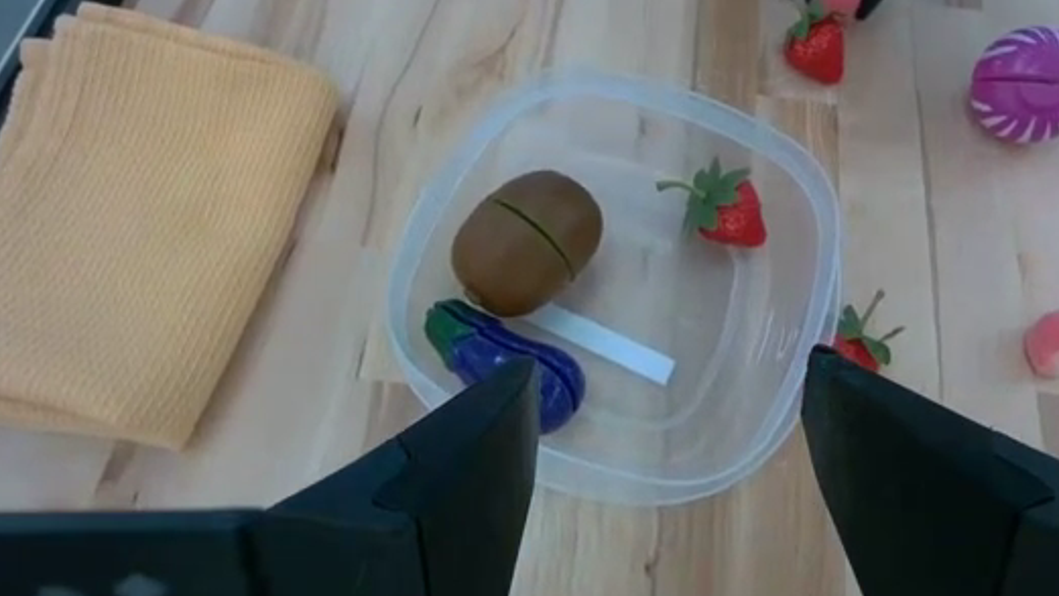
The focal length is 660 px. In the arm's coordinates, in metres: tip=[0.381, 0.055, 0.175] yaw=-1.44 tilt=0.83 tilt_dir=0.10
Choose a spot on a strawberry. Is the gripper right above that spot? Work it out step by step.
Strawberry: at (732, 208)
Where the gripper would land: (625, 501)
Offset right in the picture ≈ 0.050 m
Offset up in the picture ≈ 0.124 m
Picture right, in the arm's axes = (cos(yaw), sin(yaw)) = (cos(-1.44), sin(-1.44)) = (0.130, -0.991)
Picture up, in the arm's axes = (-sin(yaw), cos(yaw)) = (0.991, 0.130)
Move = offset right · picture right + offset up · picture up = 0.050 · (0.130, -0.991) + 0.124 · (0.991, 0.130) = (0.129, -0.033) m
New position = tip + move = (0.381, 0.055) + (0.129, -0.033) = (0.510, 0.022) m
Length of the move = √(0.129² + (-0.033)²) = 0.133 m
Lined up (within 0.02 m)? 0.133 ≥ 0.02, so no
